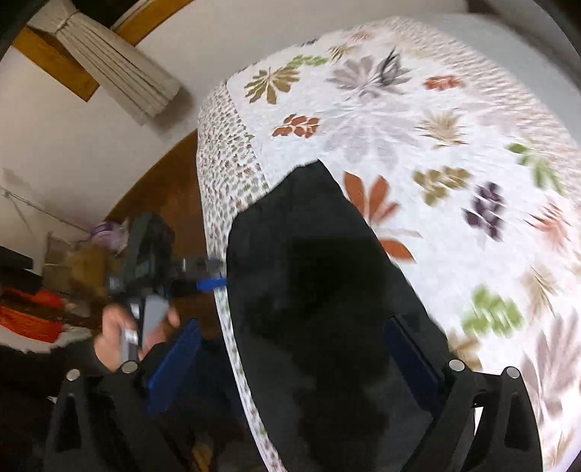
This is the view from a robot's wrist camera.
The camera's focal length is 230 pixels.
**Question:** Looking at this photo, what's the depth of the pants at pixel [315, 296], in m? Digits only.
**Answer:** 0.23

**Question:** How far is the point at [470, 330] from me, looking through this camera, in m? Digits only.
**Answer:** 0.19

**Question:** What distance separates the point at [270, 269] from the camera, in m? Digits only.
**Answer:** 0.27

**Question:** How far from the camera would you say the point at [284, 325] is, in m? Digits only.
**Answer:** 0.24

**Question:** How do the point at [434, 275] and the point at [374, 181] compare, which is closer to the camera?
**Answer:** point at [434, 275]

